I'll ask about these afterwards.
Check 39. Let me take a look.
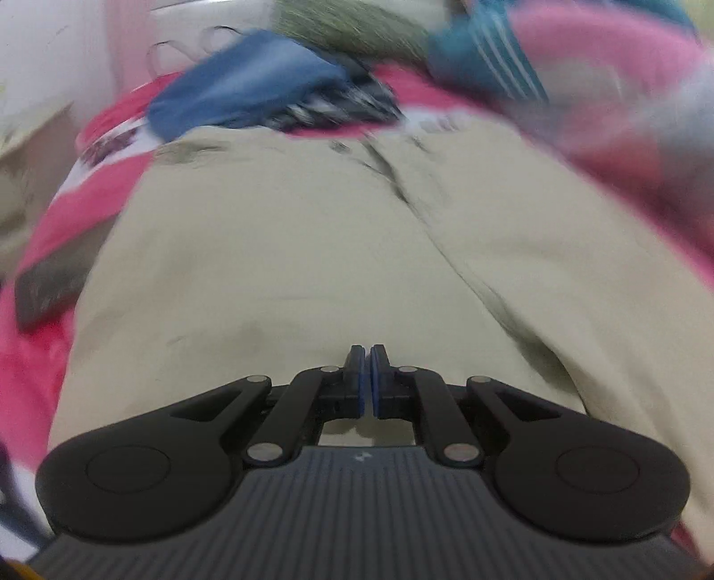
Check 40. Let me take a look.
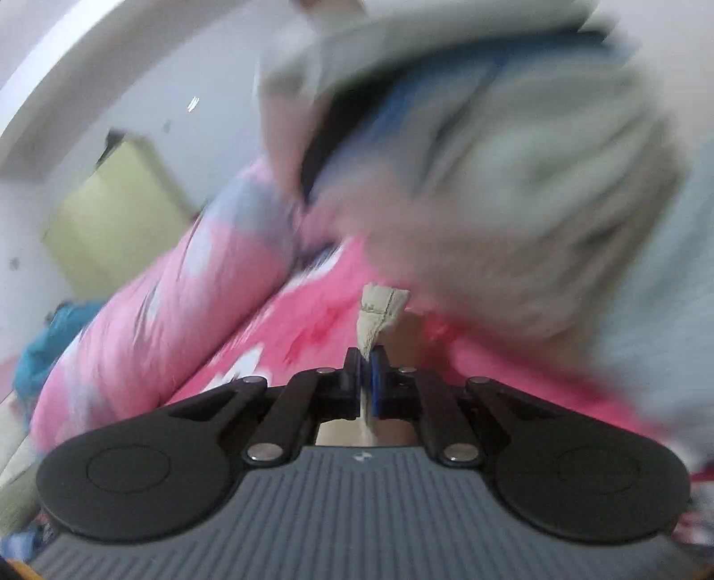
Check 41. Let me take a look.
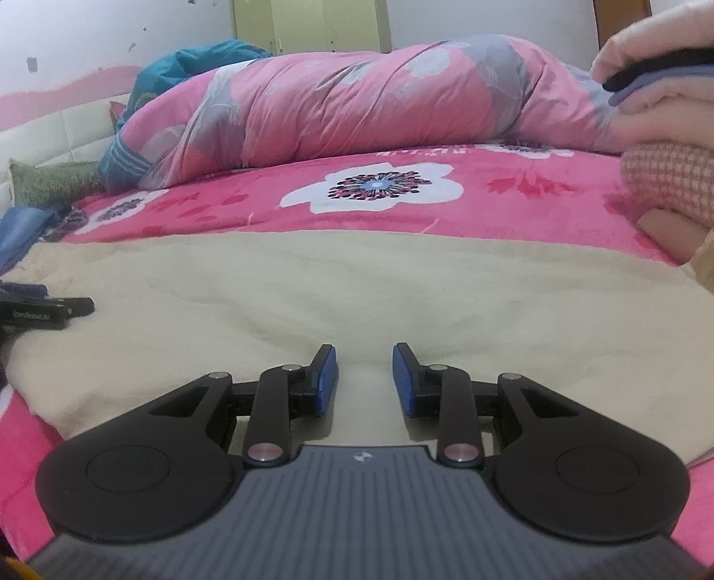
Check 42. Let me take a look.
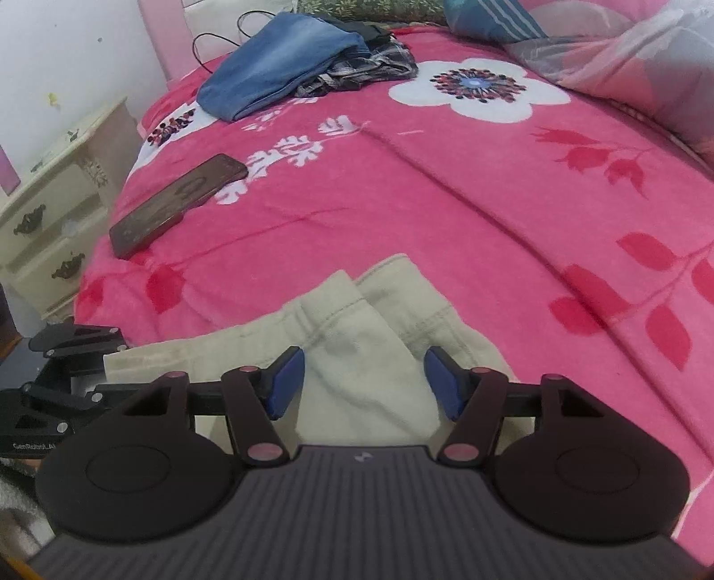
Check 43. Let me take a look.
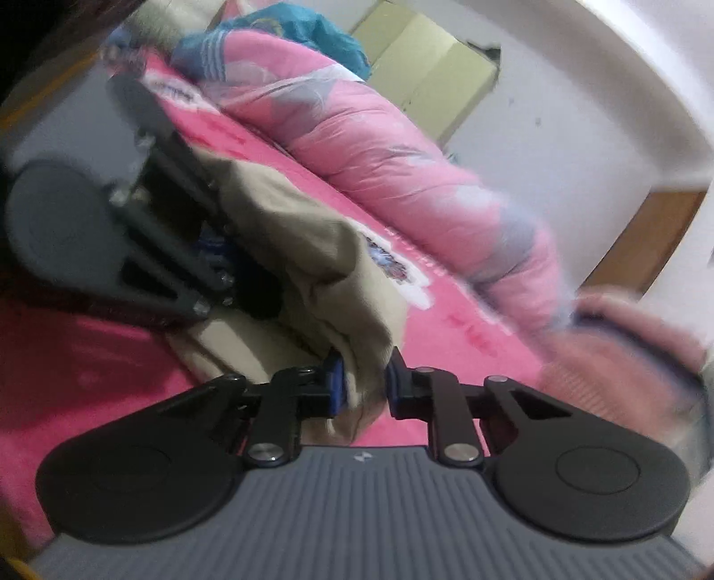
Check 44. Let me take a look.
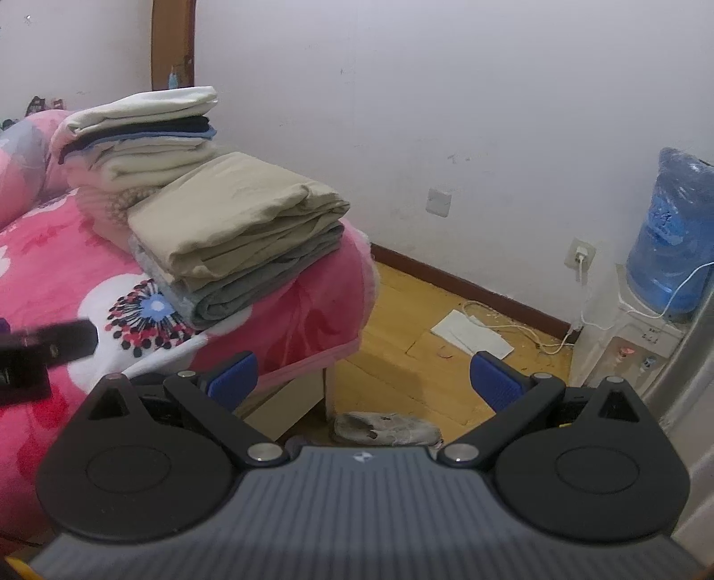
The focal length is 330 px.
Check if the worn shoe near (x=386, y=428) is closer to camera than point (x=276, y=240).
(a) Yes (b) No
b
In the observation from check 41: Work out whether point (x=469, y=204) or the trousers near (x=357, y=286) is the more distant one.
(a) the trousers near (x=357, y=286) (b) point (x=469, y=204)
b
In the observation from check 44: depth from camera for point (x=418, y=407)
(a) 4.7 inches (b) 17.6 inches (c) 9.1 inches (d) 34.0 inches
d
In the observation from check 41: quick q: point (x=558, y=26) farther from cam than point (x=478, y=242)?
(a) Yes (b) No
a
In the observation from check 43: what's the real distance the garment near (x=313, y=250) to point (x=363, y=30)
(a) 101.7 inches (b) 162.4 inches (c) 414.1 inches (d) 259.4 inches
a
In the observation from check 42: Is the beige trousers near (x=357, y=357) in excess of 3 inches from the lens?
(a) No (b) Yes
b
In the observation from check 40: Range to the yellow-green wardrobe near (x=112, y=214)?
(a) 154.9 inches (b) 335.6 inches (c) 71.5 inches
c
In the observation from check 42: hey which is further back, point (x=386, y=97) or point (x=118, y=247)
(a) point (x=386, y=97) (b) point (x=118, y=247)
a
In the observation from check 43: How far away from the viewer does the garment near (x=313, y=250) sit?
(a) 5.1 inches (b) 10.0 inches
a
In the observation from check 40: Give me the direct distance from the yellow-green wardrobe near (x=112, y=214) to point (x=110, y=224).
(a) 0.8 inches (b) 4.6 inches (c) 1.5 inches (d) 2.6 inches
d
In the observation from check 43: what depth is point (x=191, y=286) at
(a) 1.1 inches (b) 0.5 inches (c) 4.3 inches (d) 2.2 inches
c
